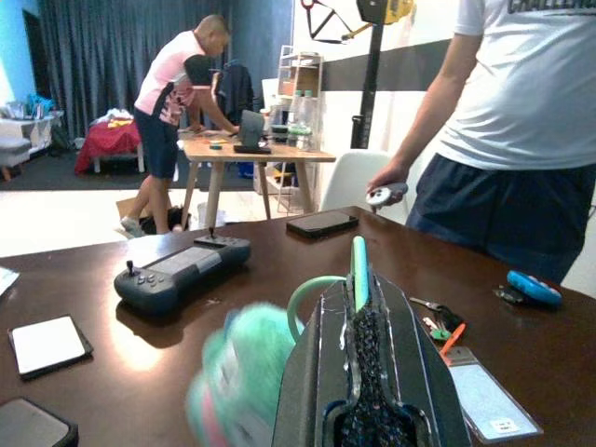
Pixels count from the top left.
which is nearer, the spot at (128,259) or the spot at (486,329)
The spot at (486,329).
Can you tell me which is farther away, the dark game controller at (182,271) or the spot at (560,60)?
The spot at (560,60).
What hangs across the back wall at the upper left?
Dark curtains
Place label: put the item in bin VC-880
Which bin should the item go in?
VC-880
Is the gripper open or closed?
Closed
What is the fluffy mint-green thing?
A soft, fuzzy item, perhaps a plush toy
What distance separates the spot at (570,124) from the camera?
~74.9 centimetres.
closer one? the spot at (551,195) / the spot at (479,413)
The spot at (479,413).
